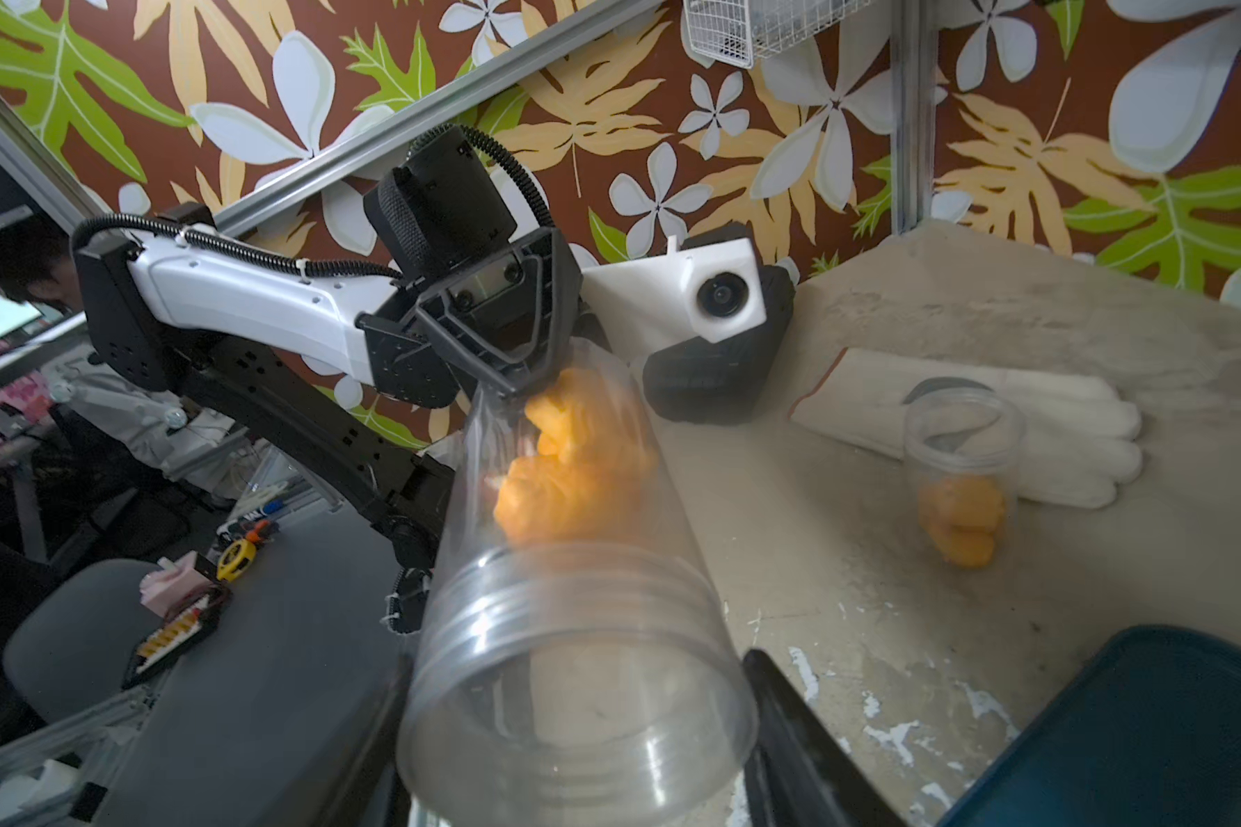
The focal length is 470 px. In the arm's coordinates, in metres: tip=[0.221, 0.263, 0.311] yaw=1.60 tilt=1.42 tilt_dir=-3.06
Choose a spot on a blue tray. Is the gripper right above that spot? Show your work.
Blue tray: at (1127, 757)
Spot straight below the gripper: (573, 682)
Error right in the picture: about 0.212 m
Error up in the picture: about 0.060 m (as if seen from straight overhead; perspective puts the point's pixel below the landing spot)
Picture right, in the arm's axes = (cos(yaw), sin(yaw)) = (cos(1.60), sin(1.60)) = (-0.029, 1.000)
Picture up, in the arm's axes = (-sin(yaw), cos(yaw)) = (-1.000, -0.029)
Move = error right * picture right + error up * picture up = 0.212 * (-0.029, 1.000) + 0.060 * (-1.000, -0.029) = (-0.066, 0.210) m
Goal = tip + move = (0.221, 0.263) + (-0.066, 0.210) = (0.155, 0.473) m
Distance to move = sqrt((-0.066)^2 + 0.210^2) = 0.220 m
Lined up (within 0.02 m)? 0.220 >= 0.02, so no
